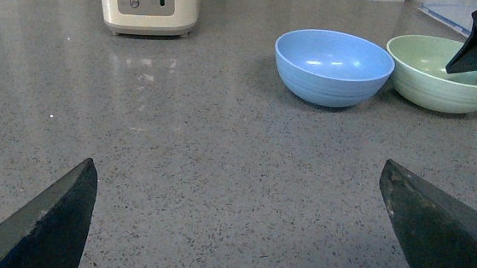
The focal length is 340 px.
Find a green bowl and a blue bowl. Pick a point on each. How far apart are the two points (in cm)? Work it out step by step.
Green bowl: pixel (421, 79), depth ~ 36.5 cm
Blue bowl: pixel (332, 68), depth ~ 44.6 cm
Gap across the image ~ 6.9 cm
Depth gap = 44.6 - 36.5 = 8.1 cm
Straight-line distance = sqrt(gap across the image**2 + depth gap**2) = sqrt(6.9**2 + 8.1**2) = 10.6 cm
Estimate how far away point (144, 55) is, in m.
0.50
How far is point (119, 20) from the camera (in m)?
0.52
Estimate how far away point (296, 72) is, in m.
0.36
